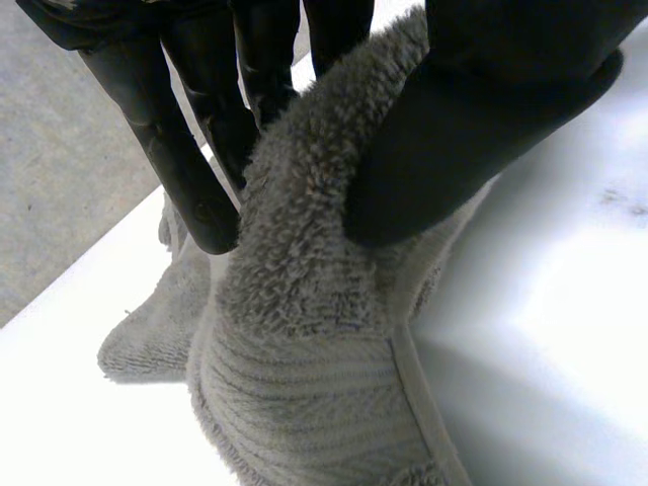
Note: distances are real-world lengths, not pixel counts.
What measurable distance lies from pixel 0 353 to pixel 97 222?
0.751 ft

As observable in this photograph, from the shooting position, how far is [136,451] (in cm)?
28.1

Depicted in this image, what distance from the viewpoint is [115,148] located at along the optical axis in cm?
64.1

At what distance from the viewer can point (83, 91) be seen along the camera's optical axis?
1.974 ft

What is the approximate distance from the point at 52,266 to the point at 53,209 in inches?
3.53

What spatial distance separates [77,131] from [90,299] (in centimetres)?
28.5

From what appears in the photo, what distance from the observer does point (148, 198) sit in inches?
26.24

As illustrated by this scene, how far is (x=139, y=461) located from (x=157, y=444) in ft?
0.051

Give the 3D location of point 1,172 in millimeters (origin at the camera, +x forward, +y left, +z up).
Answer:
(557, 458, 105)

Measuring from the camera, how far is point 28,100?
22.20 inches

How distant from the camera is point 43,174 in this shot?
58.7 centimetres

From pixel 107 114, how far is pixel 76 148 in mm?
72

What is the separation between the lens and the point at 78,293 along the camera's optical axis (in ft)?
1.709

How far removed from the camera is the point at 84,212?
2.057ft

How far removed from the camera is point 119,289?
46.4 cm

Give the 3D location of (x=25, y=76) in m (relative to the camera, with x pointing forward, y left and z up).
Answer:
(0.557, 0.423, 0.241)

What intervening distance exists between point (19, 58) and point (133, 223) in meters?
0.268

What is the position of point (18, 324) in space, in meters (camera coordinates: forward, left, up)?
(0.551, 0.429, -0.109)

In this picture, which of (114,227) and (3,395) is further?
(114,227)
